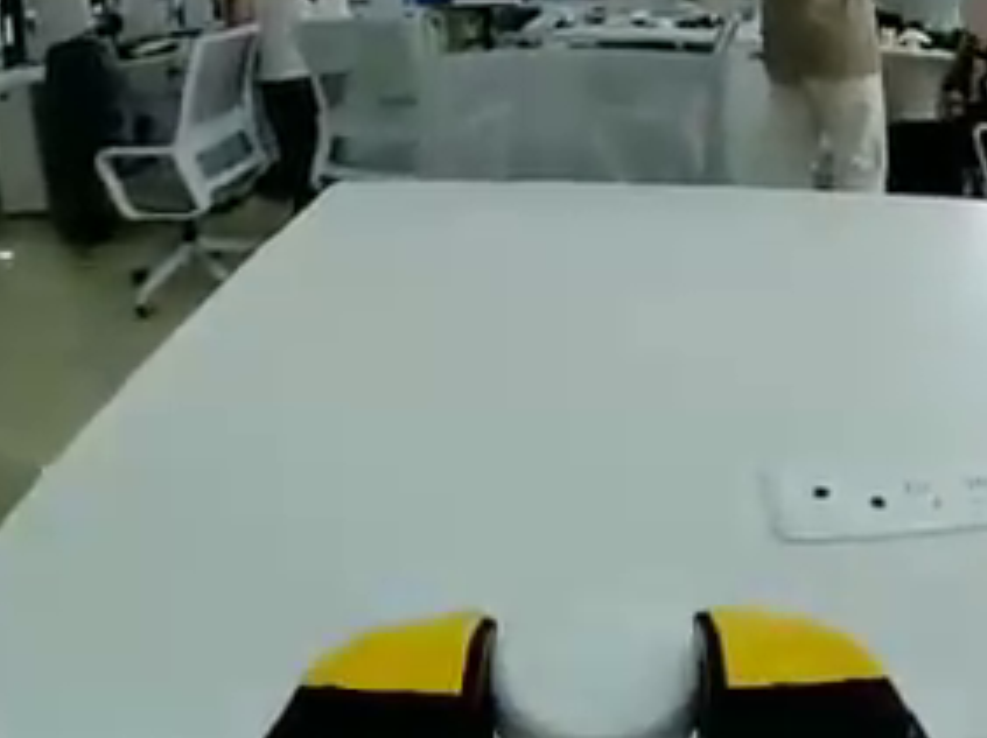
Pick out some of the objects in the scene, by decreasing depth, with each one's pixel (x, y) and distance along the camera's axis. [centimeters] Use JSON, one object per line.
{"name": "white office chair", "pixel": [372, 110], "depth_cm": 221.6}
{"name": "white office chair", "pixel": [215, 152], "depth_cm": 212.3}

